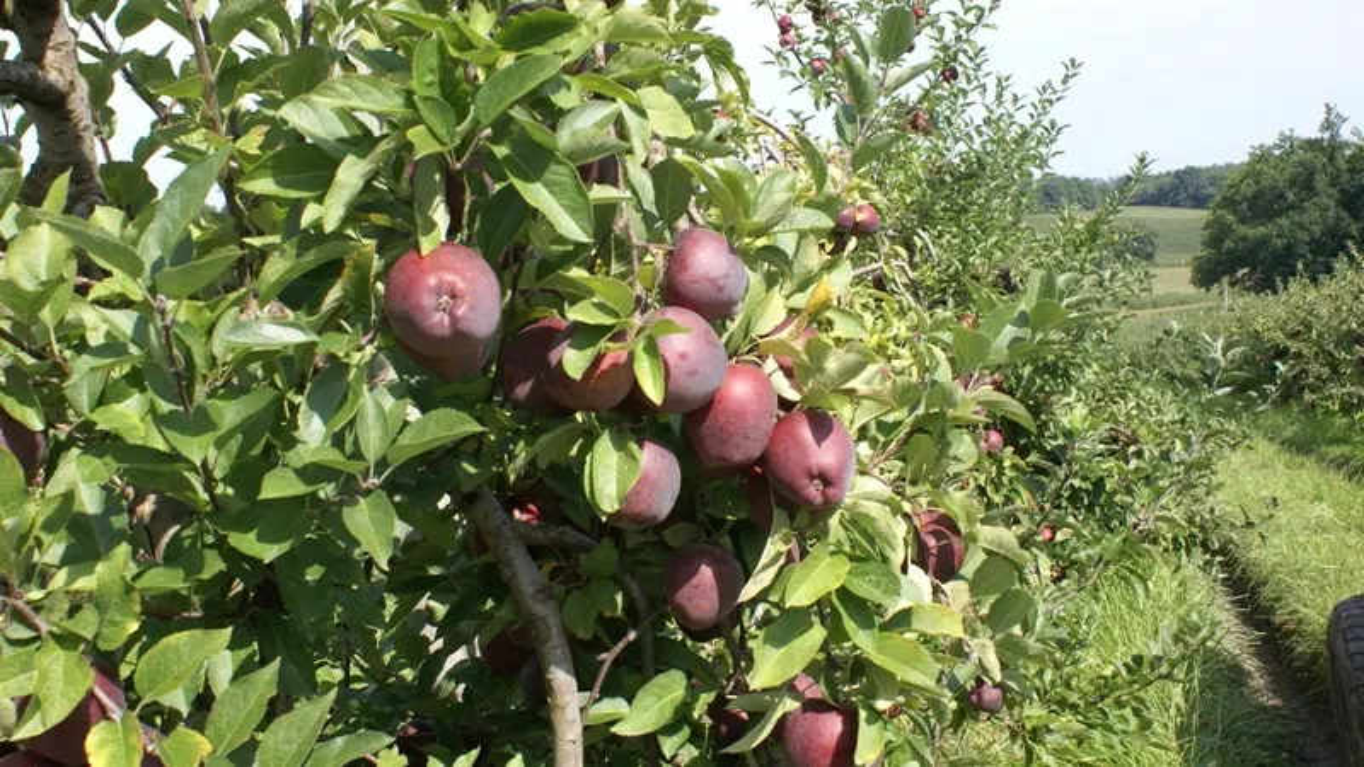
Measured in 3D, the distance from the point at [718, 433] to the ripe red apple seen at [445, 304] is 0.21 meters.
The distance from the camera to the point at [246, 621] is 1.06 meters.
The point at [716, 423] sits 1.02 meters from the camera.
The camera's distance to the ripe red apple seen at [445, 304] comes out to 0.92 meters.
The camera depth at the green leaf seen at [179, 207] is 0.93 meters.
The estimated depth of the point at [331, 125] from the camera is 0.95 meters.
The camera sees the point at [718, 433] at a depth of 1.02 meters.
